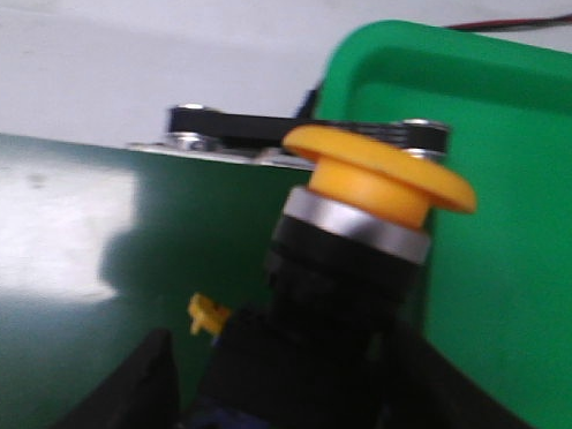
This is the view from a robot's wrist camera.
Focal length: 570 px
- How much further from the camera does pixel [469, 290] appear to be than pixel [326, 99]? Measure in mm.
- 46mm
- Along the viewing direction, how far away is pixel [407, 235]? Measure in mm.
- 103mm
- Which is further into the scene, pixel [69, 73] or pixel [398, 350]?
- Pixel [69, 73]
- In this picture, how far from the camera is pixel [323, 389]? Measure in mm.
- 98mm
